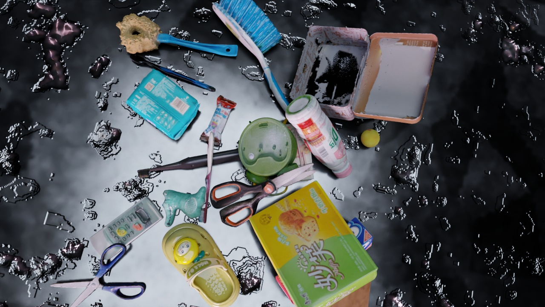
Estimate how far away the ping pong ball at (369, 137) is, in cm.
85.6
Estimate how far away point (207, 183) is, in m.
0.780
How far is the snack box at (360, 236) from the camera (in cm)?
78.7
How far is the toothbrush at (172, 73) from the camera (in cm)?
83.0
